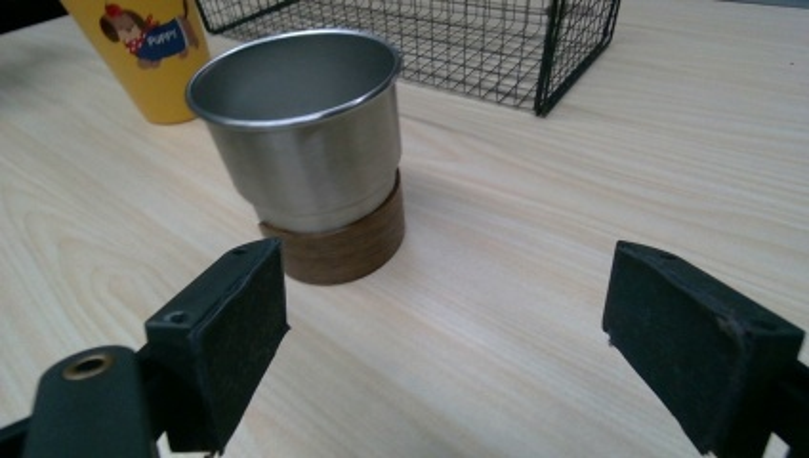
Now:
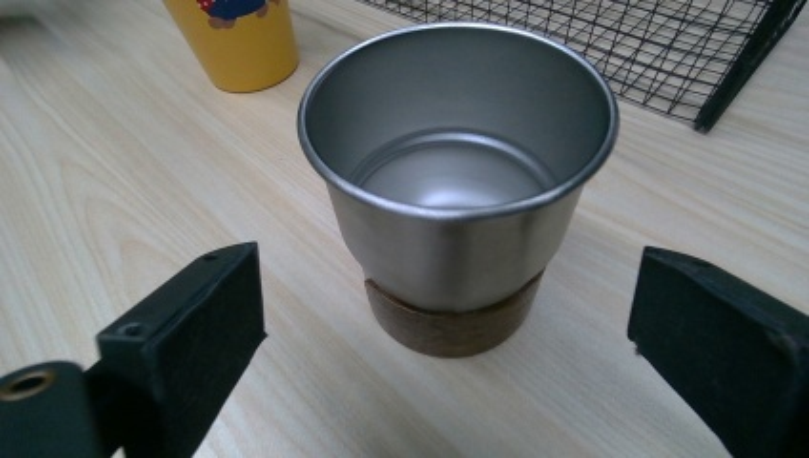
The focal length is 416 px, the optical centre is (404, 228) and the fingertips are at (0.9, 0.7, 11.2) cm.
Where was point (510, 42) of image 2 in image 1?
[343, 41]
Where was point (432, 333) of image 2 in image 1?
[310, 255]
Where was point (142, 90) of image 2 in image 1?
[80, 130]
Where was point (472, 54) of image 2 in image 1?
[323, 54]
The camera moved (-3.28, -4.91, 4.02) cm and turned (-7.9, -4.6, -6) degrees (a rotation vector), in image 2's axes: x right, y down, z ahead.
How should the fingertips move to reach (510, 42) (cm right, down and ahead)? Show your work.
In image 1: (343, 41)
Lens distortion: small
With the camera's turn undone = (343, 41) rotated by (7.9, 4.6, 6) degrees = (398, -35)
Parallax in x = 398 - 510 = -112 px
Pixels from centre = 398 - 404 = -6 px
Depth = (focal length * move right - pixels from centre * move ahead) / parallax = (416 * (-3.28) - (-6) * 4.02) / (-112) = (-1364.48 - (-24.12)) / (-112) = -1340.36 / (-112) = 12.0 cm
Right of the camera = (x - centre x) * depth / focal length = (510 - 404) * 12.0 / 416 = 3.1 cm
Down from the camera = (y - centre y) * depth / focal length = (42 - 228) * 12.0 / 416 = -5.4 cm
From the fingertips = (right, down, depth) - fingertips = (3.1, -5.4, 12.0) - (0.9, 0.7, 11.2) = (2.2, -6.1, 0.8) cm
Between the fingers? no
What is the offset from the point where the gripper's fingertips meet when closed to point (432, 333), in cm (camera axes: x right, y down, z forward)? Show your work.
In image 1: (310, 255)
Lens distortion: small
With the camera's turn undone = (310, 255) rotated by (7.9, 4.6, 6) degrees = (345, 190)
Parallax in y = 190 - 333 = -143 px
Pixels from centre = 190 - 228 = -38 px
Depth = (focal length * move down - pixels from centre * move ahead) / parallax = (416 * (-4.91) - (-38) * 4.02) / (-143) = (-2042.56 - (-152.76)) / (-143) = -1889.8 / (-143) = 13.2 cm
Right of the camera = (x - centre x) * depth / focal length = (432 - 404) * 13.2 / 416 = 0.9 cm
Down from the camera = (y - centre y) * depth / focal length = (333 - 228) * 13.2 / 416 = 3.3 cm
From the fingertips = (right, down, depth) - fingertips = (0.9, 3.3, 13.2) - (0.9, 0.7, 11.2) = (0.0, 2.6, 2.0) cm
Between the fingers? no
